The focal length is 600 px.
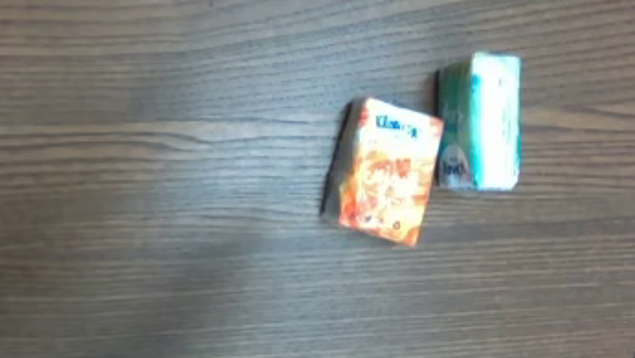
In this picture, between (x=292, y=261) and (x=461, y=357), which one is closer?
(x=292, y=261)

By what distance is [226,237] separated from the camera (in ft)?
1.139

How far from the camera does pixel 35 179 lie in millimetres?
324

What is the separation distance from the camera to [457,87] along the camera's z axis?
1.125 ft

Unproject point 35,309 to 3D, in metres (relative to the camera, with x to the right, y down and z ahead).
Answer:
(-0.156, 0.072, 0.324)

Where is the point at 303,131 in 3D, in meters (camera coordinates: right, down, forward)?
(-0.009, -0.029, 0.357)

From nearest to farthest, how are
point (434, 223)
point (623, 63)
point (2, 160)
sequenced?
1. point (2, 160)
2. point (434, 223)
3. point (623, 63)

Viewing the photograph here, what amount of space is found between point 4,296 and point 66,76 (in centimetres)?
12.7

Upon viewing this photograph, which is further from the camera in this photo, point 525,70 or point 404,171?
point 525,70

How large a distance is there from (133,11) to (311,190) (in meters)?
0.148

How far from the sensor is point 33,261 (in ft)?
1.062

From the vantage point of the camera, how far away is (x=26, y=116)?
32.3cm

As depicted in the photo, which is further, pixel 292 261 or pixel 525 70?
pixel 525 70

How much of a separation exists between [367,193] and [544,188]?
0.128 metres

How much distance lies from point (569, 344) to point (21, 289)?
33.3cm

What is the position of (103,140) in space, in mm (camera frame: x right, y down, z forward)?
(-122, -22, 332)

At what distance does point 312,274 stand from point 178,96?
0.131 m

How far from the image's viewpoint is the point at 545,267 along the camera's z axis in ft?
1.283

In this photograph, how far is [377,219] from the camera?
33.7 centimetres

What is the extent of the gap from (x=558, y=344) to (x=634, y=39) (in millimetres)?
206

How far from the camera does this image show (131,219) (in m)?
0.335

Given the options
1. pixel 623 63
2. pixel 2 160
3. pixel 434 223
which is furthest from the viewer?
pixel 623 63

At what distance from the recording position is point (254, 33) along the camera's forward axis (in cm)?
35.1
